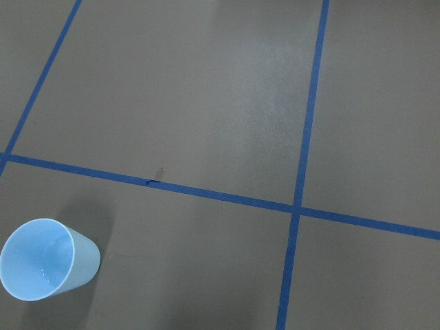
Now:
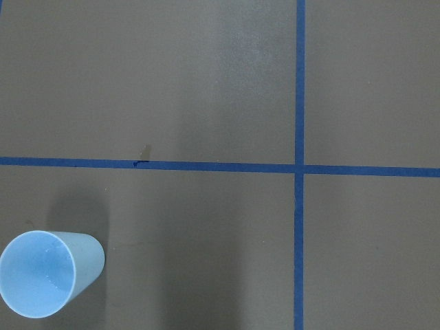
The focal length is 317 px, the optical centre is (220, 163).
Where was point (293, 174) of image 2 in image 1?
[290, 214]
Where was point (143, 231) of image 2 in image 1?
[141, 244]
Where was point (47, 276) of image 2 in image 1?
[42, 270]
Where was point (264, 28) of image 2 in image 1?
[281, 86]
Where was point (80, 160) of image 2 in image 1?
[99, 171]
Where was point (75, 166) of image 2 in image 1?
[93, 176]
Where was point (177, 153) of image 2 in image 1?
[186, 178]
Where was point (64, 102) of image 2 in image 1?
[98, 120]
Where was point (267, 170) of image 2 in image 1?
[267, 206]
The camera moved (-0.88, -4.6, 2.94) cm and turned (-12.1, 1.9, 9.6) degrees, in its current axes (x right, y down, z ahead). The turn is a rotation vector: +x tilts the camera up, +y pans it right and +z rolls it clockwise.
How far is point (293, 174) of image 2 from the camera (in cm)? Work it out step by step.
In image 1: (290, 214)
Lens distortion: small
With the camera's turn undone = (290, 214) rotated by (12.1, -1.9, -9.6) degrees = (280, 135)
Parallax in y = 135 - 174 = -39 px
Pixels from centre = 135 - 163 = -28 px
Depth = (focal length * move down - pixels from centre * move ahead) / parallax = (317 * (-4.6) - (-28) * 2.94) / (-39) = (-1458.2 - (-82.32)) / (-39) = -1375.88 / (-39) = 35.3 cm
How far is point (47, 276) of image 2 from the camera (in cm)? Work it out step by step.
In image 1: (42, 270)
Lens distortion: small
With the camera's turn undone = (42, 270) rotated by (12.1, -1.9, -9.6) degrees = (53, 228)
Parallax in y = 228 - 276 = -48 px
Pixels from centre = 228 - 163 = 65 px
Depth = (focal length * move down - pixels from centre * move ahead) / parallax = (317 * (-4.6) - 65 * 2.94) / (-48) = (-1458.2 - 191.1) / (-48) = -1649.3 / (-48) = 34.4 cm
